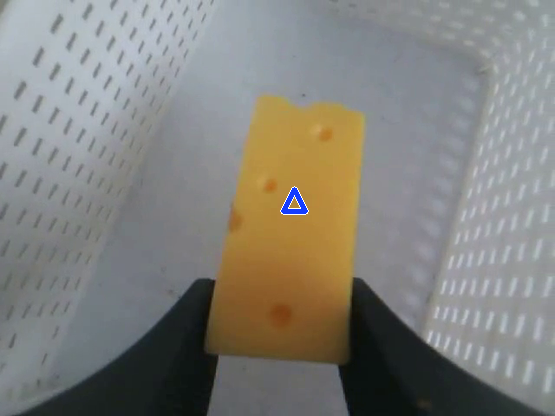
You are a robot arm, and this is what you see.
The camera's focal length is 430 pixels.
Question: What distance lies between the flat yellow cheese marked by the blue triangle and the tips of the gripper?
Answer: 3.4 centimetres.

